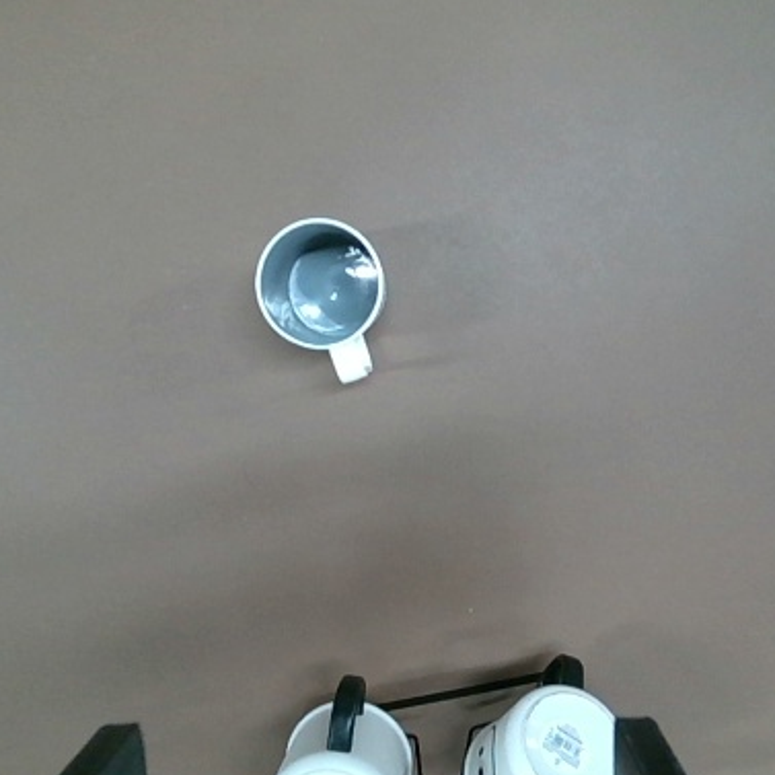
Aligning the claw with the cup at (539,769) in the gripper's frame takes 81 millimetres to the right and 184 millimetres down.
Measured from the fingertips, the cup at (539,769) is 376 millimetres away.
